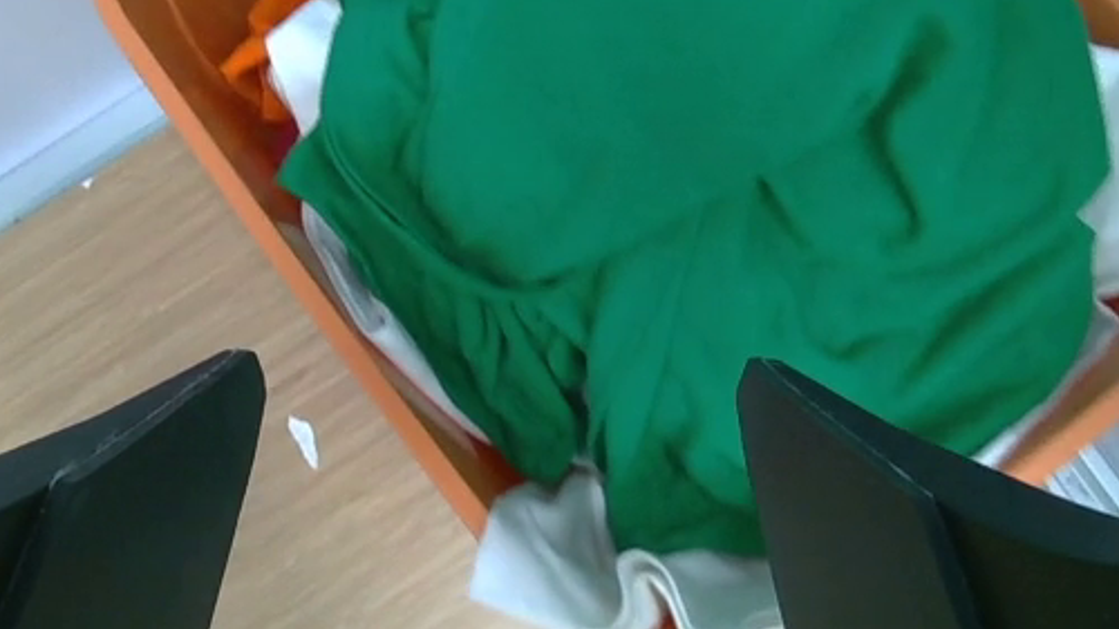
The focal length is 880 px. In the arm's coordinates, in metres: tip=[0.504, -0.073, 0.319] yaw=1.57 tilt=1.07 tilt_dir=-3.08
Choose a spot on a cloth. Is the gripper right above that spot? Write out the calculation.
Cloth: at (676, 1)
Where the gripper would land: (545, 410)
Offset right in the picture: about 0.040 m
Offset up in the picture: about 0.110 m
Picture right, in the arm's axes = (cos(yaw), sin(yaw)) = (cos(1.57), sin(1.57)) = (0.001, 1.000)
Picture up, in the arm's axes = (-sin(yaw), cos(yaw)) = (-1.000, 0.001)
Move = offset right * picture right + offset up * picture up = 0.040 * (0.001, 1.000) + 0.110 * (-1.000, 0.001) = (-0.110, 0.040) m
Target = tip + move = (0.504, -0.073) + (-0.110, 0.040) = (0.394, -0.033) m
Length of the move = sqrt((-0.110)^2 + 0.040^2) = 0.117 m
Lined up (within 0.02 m)? 0.117 >= 0.02, so no
